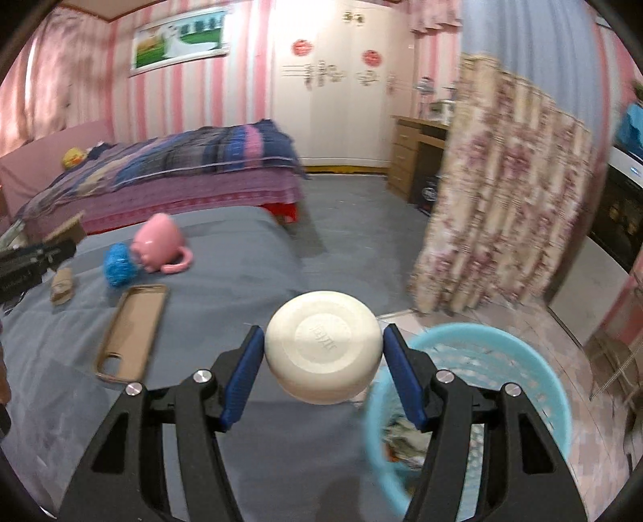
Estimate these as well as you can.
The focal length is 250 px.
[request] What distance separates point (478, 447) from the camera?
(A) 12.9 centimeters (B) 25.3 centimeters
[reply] B
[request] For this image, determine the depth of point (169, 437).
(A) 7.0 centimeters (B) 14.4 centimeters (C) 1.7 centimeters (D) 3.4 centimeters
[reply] B
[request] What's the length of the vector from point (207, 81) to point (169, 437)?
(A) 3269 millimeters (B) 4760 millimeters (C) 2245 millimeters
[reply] A
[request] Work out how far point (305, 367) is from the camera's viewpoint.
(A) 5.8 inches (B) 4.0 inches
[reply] B
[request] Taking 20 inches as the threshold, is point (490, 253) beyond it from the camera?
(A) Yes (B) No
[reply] A
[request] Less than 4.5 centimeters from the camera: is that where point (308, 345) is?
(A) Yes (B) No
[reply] B
